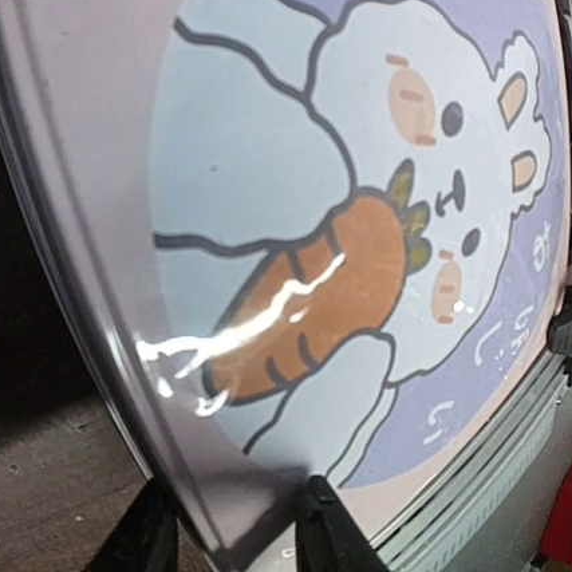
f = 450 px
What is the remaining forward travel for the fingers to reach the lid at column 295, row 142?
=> Something like 1.1 cm.
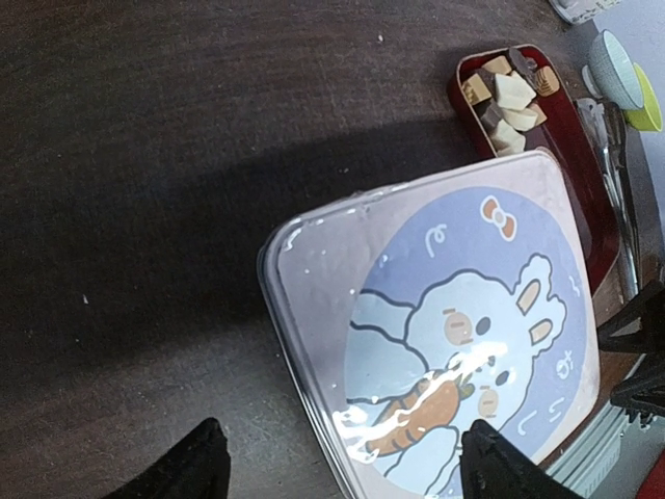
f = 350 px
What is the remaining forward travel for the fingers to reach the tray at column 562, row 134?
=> Something like 26.0 cm.
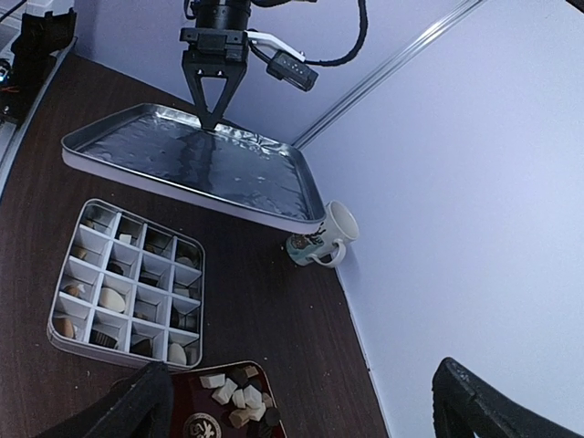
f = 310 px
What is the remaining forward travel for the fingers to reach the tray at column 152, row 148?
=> Something like 16.8 cm.
